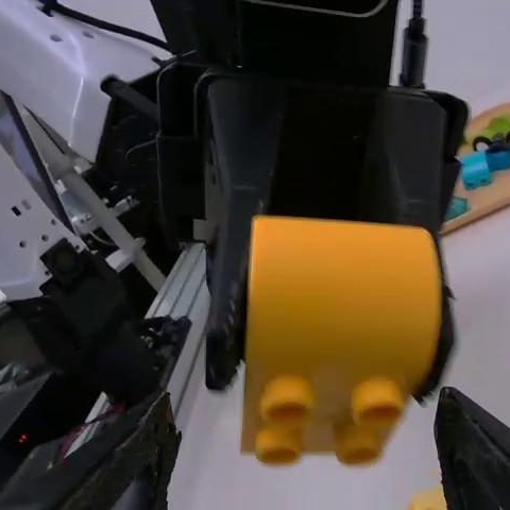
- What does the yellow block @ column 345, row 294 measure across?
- 3cm, roughly.
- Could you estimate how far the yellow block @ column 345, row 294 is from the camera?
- 7cm.
